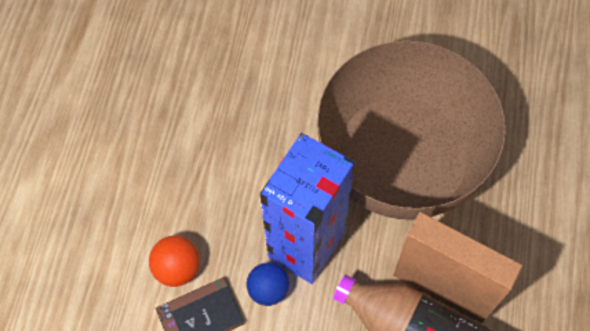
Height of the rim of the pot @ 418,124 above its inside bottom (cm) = 9.0 cm
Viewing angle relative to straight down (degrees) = 23 deg
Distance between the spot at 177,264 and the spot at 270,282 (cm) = 10.3 cm
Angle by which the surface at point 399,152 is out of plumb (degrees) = 90 deg
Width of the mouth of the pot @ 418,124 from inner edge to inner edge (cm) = 20.5 cm
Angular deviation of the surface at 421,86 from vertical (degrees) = 27 deg
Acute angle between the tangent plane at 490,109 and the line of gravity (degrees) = 7 deg
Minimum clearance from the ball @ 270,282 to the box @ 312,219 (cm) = 0.7 cm
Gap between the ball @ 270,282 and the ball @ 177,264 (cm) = 5.5 cm
